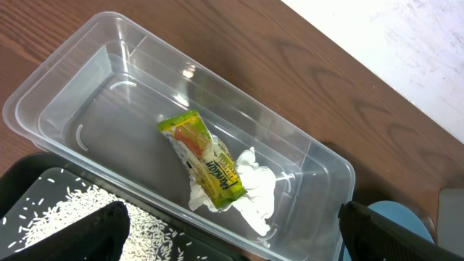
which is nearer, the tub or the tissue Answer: The tub
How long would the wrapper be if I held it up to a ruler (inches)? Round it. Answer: Roughly 5 inches
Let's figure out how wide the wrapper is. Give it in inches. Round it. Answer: Roughly 2 inches
